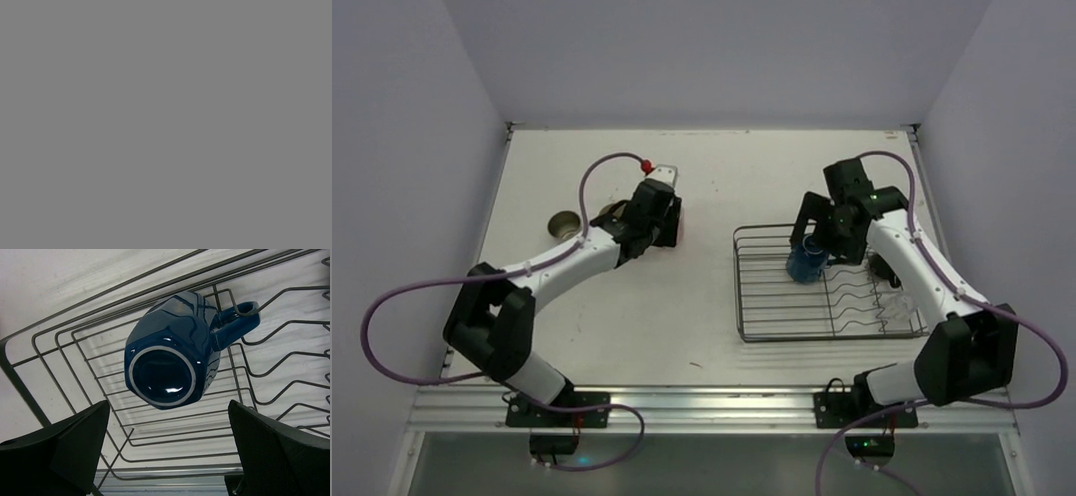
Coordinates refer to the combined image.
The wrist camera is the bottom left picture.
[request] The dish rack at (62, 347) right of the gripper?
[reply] nope
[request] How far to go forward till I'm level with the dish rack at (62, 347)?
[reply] about 14.4 cm
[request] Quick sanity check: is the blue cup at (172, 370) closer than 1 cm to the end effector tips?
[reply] nope
